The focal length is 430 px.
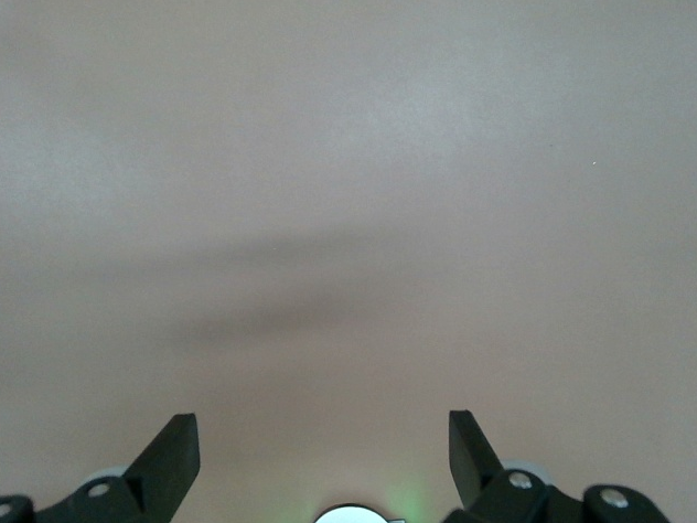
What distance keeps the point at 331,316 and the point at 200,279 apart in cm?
20.4

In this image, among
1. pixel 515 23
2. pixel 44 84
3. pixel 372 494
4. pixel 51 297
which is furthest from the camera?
pixel 372 494

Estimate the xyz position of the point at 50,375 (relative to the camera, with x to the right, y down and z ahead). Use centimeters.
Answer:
(-47.6, 18.2, 67.9)

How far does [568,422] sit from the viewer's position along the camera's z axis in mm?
664

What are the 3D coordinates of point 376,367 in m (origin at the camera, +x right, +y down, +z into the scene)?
(0.043, 0.164, 0.657)

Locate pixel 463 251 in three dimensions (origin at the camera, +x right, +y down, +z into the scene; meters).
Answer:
(0.166, -0.015, 0.614)

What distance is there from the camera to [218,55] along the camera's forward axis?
571 mm

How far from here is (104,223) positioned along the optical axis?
2.053 feet

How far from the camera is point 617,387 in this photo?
649mm

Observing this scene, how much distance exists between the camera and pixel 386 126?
0.582 meters

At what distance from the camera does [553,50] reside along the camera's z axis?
1.811ft

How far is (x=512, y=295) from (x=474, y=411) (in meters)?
0.195

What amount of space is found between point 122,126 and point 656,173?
745mm

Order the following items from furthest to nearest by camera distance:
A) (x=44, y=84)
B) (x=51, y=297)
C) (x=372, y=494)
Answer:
1. (x=372, y=494)
2. (x=51, y=297)
3. (x=44, y=84)

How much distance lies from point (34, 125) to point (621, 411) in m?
0.969

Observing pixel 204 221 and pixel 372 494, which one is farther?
pixel 372 494

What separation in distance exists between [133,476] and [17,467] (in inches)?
32.81

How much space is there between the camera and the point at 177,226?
24.55 inches

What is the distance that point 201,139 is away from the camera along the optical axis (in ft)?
1.954

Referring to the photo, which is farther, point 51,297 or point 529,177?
point 51,297

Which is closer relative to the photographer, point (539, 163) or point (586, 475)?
point (539, 163)

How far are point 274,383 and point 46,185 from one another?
0.443 metres

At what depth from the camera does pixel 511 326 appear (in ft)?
2.084
